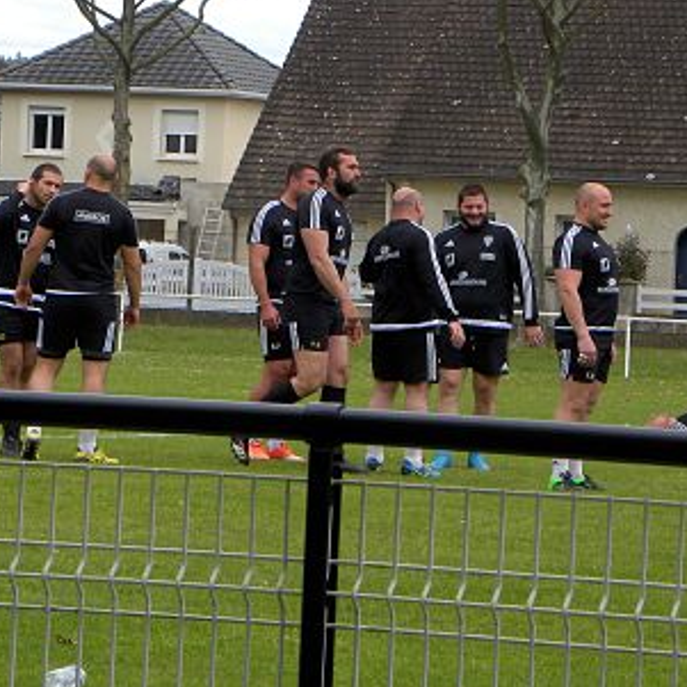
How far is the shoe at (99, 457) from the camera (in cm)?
3450.0
